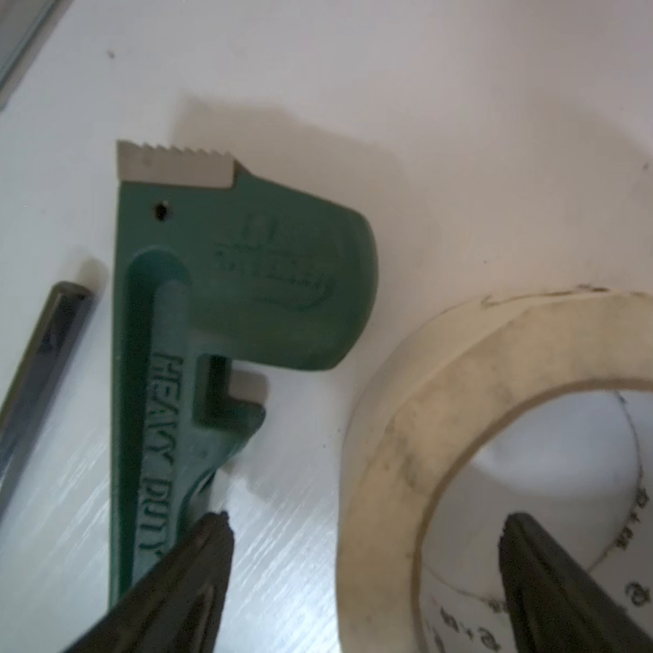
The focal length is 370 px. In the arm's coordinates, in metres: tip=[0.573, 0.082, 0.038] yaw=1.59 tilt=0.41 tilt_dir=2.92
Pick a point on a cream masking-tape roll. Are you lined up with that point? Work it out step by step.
Cream masking-tape roll: pixel (581, 351)
Going straight down, the gripper lands at: (367, 530)
Offset right in the picture ~ 0.040 m
Offset up in the picture ~ 0.047 m
Picture right, in the arm's axes = (cos(yaw), sin(yaw)) = (cos(1.59), sin(1.59)) = (-0.019, 1.000)
Picture up, in the arm's axes = (-sin(yaw), cos(yaw)) = (-1.000, -0.019)
Move = offset right * picture right + offset up * picture up = 0.040 * (-0.019, 1.000) + 0.047 * (-1.000, -0.019) = (-0.048, 0.039) m
Target = tip + move = (0.573, 0.082) + (-0.048, 0.039) = (0.525, 0.121) m
Distance to move = sqrt((-0.048)**2 + 0.039**2) = 0.062 m
Lined up (within 0.02 m)? 0.062 >= 0.02, so no
